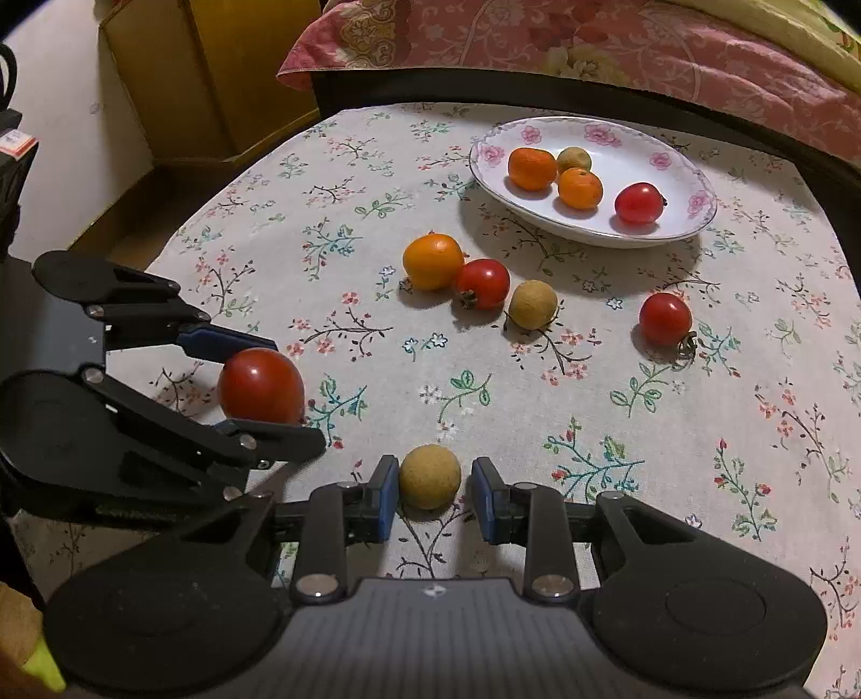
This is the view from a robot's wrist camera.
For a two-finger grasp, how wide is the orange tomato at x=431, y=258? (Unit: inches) 1.3
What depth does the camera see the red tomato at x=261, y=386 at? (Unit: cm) 16.5
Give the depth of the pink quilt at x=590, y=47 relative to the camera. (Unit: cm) 27.3
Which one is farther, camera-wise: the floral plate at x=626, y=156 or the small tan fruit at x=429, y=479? floral plate
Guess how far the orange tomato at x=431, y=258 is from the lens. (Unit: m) 0.212
